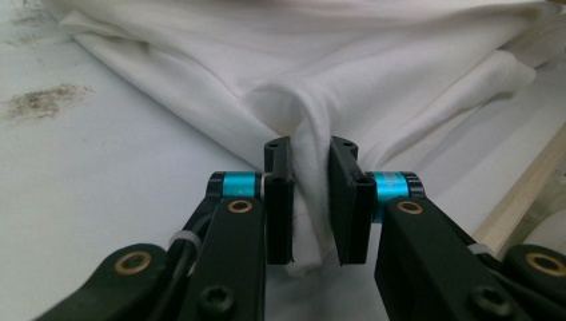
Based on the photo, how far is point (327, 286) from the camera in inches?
3.53

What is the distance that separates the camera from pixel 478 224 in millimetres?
110

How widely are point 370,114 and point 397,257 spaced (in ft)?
0.242

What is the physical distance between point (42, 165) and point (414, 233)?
0.439 feet

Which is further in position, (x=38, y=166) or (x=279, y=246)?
(x=38, y=166)

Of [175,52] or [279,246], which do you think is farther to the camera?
[175,52]

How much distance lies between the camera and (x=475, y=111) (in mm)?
163

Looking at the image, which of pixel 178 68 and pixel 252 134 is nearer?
pixel 252 134

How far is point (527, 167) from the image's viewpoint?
0.134 metres

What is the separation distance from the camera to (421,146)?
127 mm

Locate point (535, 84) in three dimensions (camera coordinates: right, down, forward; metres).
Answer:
(0.169, -0.050, 0.192)

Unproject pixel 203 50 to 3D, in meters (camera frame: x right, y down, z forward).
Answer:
(-0.041, -0.057, 0.150)

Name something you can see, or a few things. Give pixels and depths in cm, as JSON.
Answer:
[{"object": "white cloth", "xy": [373, 74], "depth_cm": 12.3}]

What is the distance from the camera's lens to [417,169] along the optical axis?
116 mm

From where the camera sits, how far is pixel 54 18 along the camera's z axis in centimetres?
20.6

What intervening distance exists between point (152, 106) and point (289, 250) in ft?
0.333

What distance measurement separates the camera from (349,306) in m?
0.086

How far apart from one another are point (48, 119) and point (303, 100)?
0.118 metres
